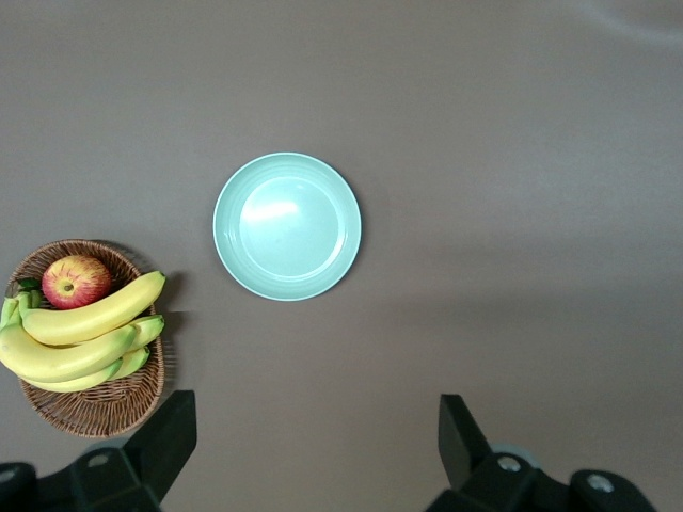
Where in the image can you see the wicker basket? x=97, y=399
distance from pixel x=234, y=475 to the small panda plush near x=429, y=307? no small panda plush visible
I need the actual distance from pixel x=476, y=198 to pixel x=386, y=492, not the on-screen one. roughly 45.2 centimetres
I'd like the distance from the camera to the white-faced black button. not found
